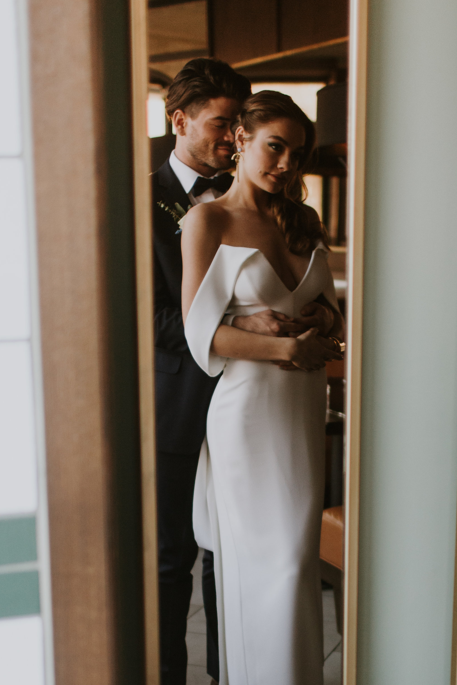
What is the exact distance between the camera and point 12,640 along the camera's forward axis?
1.07m

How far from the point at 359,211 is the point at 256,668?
71cm

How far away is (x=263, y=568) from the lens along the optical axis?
1.19 m

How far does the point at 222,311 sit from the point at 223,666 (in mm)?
536

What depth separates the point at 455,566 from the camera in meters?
1.25

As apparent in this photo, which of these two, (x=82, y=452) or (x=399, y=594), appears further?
(x=399, y=594)

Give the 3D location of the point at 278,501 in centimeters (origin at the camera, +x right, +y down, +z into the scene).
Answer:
(8, 25, 119)

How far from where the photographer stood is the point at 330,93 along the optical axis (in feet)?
3.77

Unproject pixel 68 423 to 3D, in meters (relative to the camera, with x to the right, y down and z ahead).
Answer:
(-0.21, 0.11, 1.02)

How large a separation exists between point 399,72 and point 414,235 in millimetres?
238

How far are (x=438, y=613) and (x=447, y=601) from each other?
0.08 ft

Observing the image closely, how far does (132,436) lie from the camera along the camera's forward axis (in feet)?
3.61

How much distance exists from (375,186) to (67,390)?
0.55m

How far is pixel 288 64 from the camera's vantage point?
1128 mm

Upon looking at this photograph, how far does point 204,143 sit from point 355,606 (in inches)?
28.9

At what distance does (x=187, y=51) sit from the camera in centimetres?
108

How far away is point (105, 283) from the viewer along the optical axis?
1.02 meters

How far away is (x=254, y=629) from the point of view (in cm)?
119

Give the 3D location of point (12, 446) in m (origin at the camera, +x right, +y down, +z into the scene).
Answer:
(-0.29, 0.14, 1.05)
